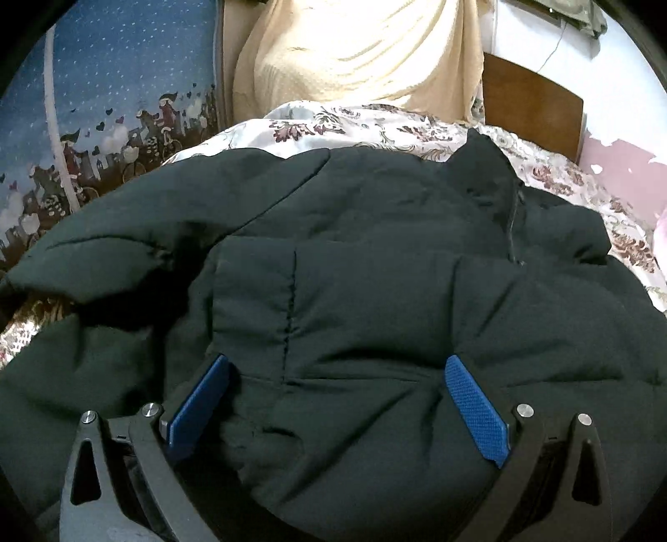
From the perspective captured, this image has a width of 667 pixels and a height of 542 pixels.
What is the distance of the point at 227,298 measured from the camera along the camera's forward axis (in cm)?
11.1

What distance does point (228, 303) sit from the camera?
0.11 m

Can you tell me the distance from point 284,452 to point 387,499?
0.04 m

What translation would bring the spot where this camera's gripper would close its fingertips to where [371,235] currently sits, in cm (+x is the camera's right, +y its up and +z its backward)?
(2.2, 6.5, -2.6)

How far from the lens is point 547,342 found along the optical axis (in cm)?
10.2

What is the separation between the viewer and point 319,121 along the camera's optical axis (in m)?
0.40

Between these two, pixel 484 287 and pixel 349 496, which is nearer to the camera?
pixel 349 496

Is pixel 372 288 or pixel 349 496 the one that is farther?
pixel 372 288

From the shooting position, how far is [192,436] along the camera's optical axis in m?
0.07

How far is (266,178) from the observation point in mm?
182

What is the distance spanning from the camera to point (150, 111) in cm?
50.9

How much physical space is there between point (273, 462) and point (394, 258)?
0.350 ft

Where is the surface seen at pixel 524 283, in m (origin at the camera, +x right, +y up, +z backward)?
(0.112, -0.001, -0.122)

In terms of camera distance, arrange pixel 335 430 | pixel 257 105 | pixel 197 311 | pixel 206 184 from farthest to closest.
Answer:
1. pixel 257 105
2. pixel 206 184
3. pixel 197 311
4. pixel 335 430

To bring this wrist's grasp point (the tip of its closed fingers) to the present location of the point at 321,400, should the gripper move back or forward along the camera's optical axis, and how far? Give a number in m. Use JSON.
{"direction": "back", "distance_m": 0.032}

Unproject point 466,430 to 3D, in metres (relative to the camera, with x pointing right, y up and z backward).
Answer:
(0.053, -0.060, -0.081)

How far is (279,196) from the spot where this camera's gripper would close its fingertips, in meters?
0.11

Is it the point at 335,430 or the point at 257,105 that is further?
the point at 257,105

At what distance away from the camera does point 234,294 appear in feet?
0.37

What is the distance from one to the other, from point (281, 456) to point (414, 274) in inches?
3.96

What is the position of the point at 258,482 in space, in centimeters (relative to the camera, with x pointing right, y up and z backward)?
(-2.9, -7.6, -7.2)

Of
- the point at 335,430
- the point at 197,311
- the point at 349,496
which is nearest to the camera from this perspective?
the point at 349,496

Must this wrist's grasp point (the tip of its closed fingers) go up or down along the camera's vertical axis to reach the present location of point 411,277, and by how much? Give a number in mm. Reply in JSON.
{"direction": "up", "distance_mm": 38}

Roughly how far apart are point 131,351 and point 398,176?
0.731 ft

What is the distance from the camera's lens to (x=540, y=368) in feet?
0.32

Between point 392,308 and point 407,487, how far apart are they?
0.250 ft

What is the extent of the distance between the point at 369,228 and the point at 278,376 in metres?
0.10
